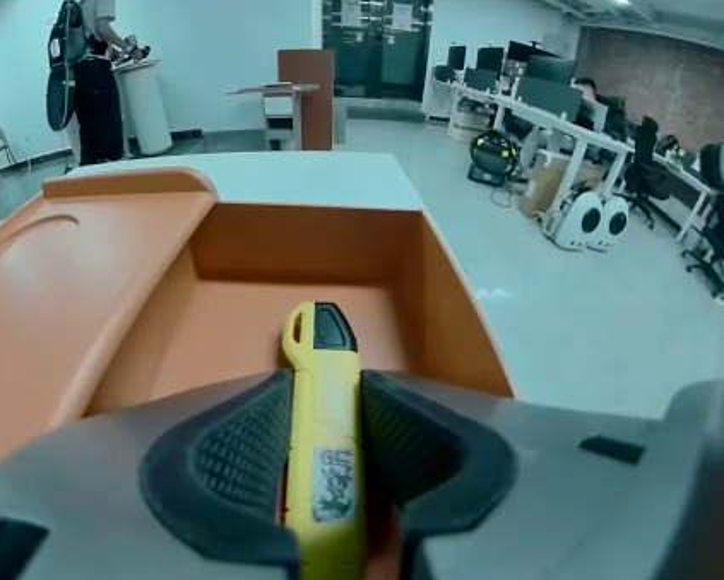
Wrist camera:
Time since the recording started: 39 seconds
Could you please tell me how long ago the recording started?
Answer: 39 seconds ago.
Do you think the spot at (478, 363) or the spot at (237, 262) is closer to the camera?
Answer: spot at (478, 363)
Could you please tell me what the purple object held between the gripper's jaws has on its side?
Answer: The held object is yellow, not purple; it has a label.
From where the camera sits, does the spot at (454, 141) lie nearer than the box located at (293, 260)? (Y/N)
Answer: N
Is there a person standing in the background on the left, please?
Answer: Yes, there is.
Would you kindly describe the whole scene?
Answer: A gripper is holding an object above an open orange container on a pale surface. Behind it is a large room with a light floor, desks with monitors and office chairs on the right. There are dark double doors at the back and a person wearing a backpack on the left.
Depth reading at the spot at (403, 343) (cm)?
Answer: 15.3
